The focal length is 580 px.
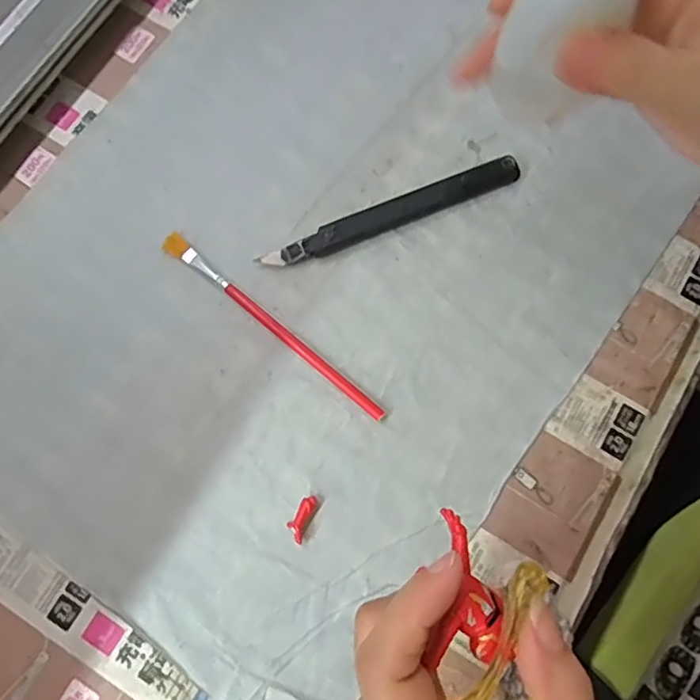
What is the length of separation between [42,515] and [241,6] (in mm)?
314

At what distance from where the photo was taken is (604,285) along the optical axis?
31.3 centimetres

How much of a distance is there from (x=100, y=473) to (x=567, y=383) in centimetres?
24.5

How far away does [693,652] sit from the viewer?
0.869 feet

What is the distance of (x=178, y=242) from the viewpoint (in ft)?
1.040

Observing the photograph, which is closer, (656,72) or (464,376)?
(656,72)

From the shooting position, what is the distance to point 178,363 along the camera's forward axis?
1.009ft

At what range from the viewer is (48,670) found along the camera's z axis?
0.275 meters

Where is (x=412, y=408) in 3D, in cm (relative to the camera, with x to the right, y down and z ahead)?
(3.2, 3.0, 30.0)

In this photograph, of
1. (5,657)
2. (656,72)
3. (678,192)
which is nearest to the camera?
(656,72)

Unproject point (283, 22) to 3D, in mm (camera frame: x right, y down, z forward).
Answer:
(-41, -200, 353)

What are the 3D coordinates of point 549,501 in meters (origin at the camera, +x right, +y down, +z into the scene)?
(0.100, 0.076, 0.289)

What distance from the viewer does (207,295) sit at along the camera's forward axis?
1.030 ft

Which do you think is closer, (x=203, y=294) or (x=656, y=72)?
(x=656, y=72)

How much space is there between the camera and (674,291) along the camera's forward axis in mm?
312

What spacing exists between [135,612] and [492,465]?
189mm

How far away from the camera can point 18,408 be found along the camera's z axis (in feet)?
0.997

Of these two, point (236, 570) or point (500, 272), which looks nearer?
point (236, 570)

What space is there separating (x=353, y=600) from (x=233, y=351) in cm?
14.0

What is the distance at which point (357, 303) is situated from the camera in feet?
1.026

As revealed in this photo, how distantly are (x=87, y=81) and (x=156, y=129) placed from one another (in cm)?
5.6

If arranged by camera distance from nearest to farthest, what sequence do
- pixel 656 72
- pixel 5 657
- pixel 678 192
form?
pixel 656 72, pixel 5 657, pixel 678 192

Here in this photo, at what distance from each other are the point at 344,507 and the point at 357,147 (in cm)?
20.1
